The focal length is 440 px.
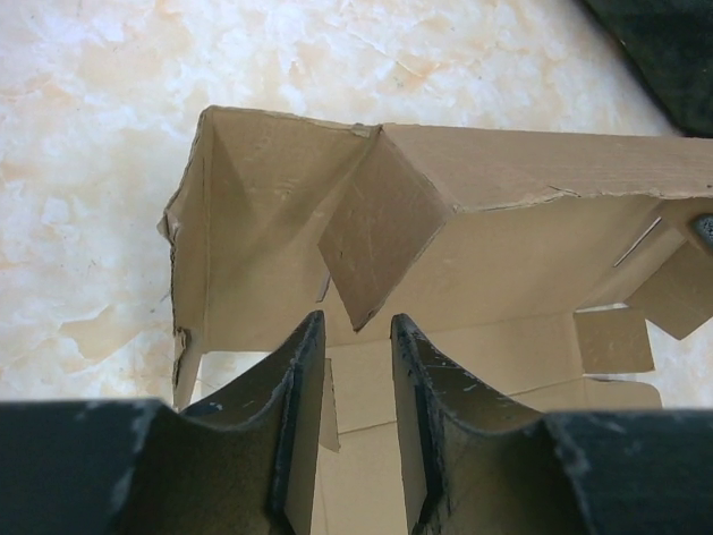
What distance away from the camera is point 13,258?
0.26 m

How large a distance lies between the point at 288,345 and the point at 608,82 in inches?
20.15

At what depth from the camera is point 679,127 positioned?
0.51m

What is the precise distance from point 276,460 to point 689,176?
0.24m

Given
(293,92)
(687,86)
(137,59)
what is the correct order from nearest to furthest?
(137,59), (293,92), (687,86)

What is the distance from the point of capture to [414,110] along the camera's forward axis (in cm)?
37.5

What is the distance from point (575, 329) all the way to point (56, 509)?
430 mm

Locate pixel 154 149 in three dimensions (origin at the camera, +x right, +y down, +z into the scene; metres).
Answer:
(-0.135, -0.079, 0.295)

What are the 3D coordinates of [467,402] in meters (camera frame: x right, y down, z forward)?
(0.019, 0.024, 0.077)

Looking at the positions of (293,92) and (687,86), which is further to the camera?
(687,86)

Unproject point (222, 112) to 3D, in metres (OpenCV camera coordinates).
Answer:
(-0.047, -0.054, 0.155)

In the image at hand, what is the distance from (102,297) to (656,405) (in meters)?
0.45

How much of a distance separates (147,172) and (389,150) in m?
0.19

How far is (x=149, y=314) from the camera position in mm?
278

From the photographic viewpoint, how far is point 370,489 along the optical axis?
30.6cm

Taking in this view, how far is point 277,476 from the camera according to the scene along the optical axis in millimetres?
65

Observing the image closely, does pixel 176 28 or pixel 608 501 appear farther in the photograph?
pixel 176 28

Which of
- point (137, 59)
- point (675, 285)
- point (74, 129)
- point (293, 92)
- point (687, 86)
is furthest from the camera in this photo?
point (687, 86)

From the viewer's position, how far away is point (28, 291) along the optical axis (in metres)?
0.26

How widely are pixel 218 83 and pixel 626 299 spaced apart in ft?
1.31

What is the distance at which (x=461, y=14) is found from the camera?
413mm

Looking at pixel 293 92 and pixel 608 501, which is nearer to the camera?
pixel 608 501

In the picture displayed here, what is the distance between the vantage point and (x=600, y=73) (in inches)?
18.55
